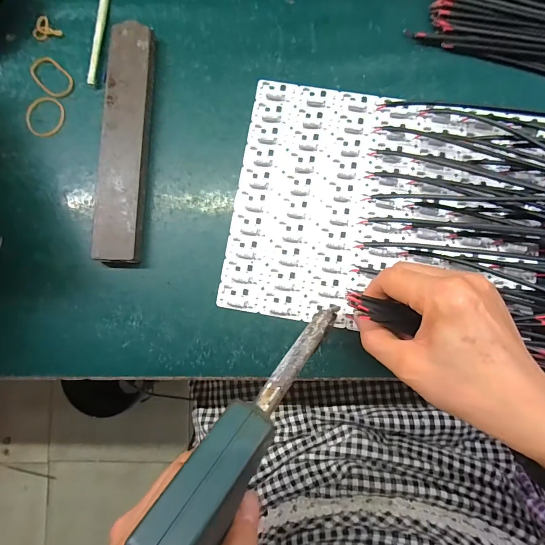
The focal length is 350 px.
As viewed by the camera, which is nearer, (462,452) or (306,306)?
(306,306)

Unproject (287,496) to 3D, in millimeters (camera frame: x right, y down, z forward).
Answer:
(14, 213, 330)

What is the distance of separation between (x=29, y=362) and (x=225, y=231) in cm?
19.3

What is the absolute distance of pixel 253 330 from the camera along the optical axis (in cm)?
28.0

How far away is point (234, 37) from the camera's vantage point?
30.6 centimetres

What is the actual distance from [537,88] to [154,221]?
13.35 inches

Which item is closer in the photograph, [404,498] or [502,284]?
[502,284]

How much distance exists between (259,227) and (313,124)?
99 millimetres

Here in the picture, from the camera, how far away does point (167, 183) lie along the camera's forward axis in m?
0.30

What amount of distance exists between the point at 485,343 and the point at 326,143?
7.61 inches

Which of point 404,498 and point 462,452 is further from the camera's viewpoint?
point 462,452

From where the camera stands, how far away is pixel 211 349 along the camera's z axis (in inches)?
11.05

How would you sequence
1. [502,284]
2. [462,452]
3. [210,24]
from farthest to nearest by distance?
1. [462,452]
2. [210,24]
3. [502,284]

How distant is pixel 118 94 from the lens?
0.945ft

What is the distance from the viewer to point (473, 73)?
0.966ft

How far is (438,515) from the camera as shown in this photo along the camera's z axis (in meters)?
0.30

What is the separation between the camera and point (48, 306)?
0.29 metres

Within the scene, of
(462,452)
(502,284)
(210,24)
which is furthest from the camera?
(462,452)

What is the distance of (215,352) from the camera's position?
280 millimetres

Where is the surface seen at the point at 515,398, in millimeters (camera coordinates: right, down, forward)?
(128, 67, 183)

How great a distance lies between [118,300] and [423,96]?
31.0 cm

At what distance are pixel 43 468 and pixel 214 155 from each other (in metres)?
1.03

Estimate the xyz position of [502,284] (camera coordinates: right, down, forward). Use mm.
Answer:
(180, 10, 273)
